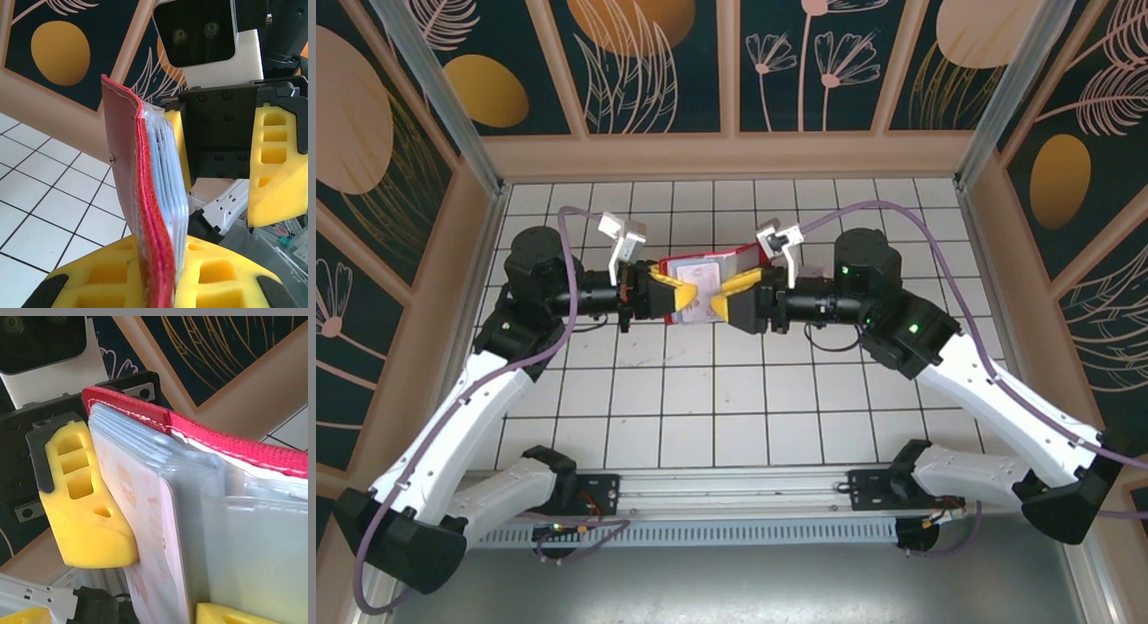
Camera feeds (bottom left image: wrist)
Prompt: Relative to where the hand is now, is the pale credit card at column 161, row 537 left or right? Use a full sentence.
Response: To bring the tool in line with the pale credit card at column 161, row 537, nudge it right.

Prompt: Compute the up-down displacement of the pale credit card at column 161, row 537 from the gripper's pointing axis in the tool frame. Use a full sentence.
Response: To line the gripper up with the pale credit card at column 161, row 537 in its own frame, it must move 2.5 cm up.

